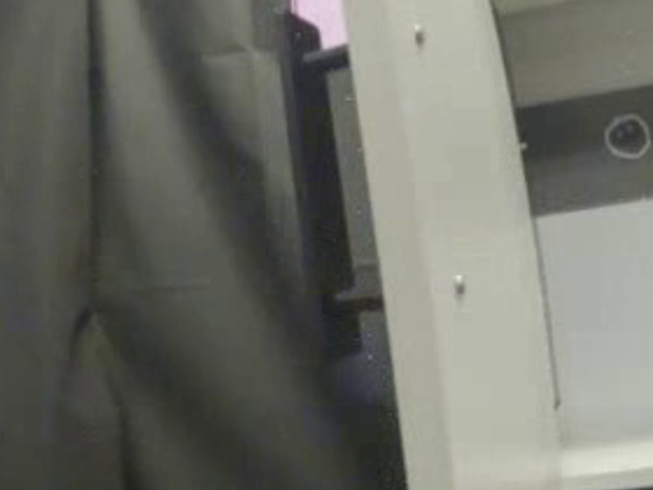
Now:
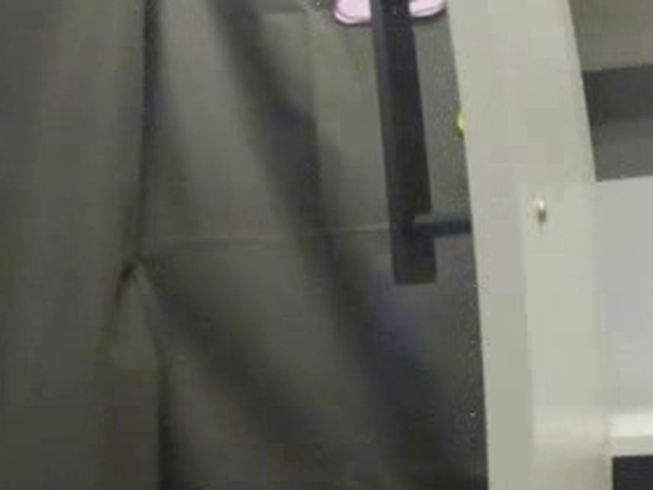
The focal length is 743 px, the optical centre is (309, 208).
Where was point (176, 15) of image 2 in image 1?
[119, 59]
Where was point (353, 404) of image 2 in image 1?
[314, 442]
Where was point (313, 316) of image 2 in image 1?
[269, 356]
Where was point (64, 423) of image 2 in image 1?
[27, 472]
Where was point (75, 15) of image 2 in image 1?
[19, 62]
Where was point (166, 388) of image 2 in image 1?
[128, 433]
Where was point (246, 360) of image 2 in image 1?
[204, 403]
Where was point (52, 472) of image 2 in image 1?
out of view
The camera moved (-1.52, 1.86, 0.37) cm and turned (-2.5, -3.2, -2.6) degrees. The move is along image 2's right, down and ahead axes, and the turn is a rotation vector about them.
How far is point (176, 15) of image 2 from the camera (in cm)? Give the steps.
In image 1: (119, 59)
Lens distortion: too large to triangulate
Estimated depth: about 121.5 cm
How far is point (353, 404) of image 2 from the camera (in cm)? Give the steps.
In image 1: (314, 442)
Lens distortion: too large to triangulate
Estimated depth: about 102.9 cm
